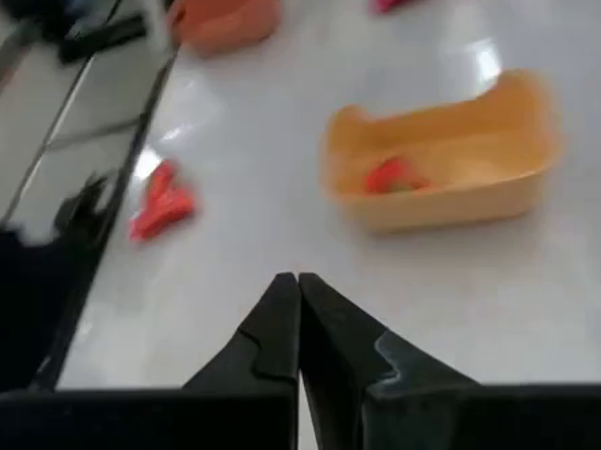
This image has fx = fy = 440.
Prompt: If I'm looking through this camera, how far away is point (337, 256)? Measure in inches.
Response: 14.4 inches

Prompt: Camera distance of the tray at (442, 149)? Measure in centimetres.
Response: 38.3 centimetres

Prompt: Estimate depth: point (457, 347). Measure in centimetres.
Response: 29.8 centimetres

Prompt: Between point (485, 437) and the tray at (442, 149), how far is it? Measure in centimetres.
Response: 36.9 centimetres

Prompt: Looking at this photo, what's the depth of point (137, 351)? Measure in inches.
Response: 14.9 inches

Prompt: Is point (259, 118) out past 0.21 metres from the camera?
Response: yes

